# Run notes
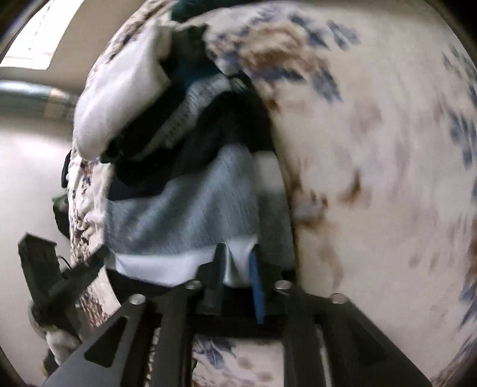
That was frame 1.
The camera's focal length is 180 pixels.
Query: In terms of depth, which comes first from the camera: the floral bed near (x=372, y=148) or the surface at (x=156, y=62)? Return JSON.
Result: {"value": "floral bed near (x=372, y=148)"}
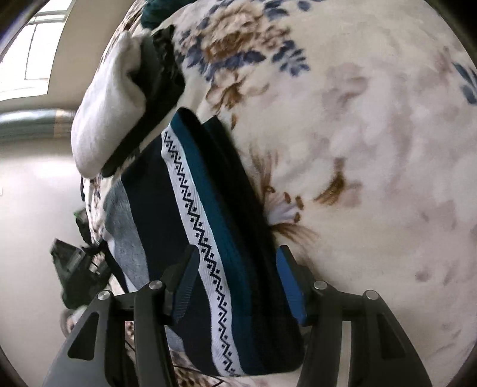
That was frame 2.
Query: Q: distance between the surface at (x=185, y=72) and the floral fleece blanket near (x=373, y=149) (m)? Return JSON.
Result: {"value_m": 0.257}
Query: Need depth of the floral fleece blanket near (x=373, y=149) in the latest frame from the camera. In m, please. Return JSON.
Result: {"value_m": 0.101}
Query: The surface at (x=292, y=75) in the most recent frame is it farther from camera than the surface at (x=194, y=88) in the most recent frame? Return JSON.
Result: {"value": false}
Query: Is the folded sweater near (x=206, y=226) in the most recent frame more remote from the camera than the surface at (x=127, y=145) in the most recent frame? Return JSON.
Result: {"value": false}
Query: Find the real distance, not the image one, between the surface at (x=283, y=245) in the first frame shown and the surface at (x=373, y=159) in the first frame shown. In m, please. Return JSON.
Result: {"value_m": 0.126}
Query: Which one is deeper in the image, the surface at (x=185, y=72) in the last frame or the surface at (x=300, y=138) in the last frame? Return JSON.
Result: {"value": "surface at (x=185, y=72) in the last frame"}
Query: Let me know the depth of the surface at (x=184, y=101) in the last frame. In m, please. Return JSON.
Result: {"value_m": 0.220}
